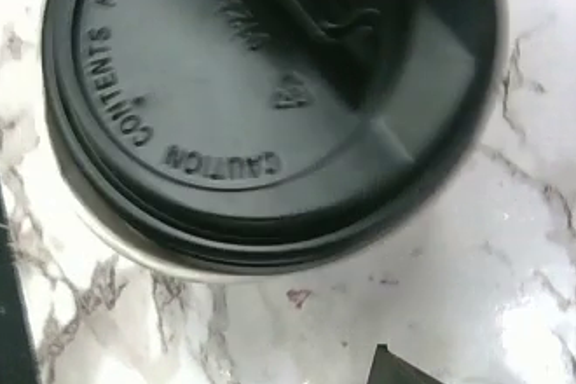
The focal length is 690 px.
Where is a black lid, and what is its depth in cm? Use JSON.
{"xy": [255, 116], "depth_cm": 12.1}
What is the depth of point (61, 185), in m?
0.270
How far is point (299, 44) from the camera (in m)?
0.121
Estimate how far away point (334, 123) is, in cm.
11.8
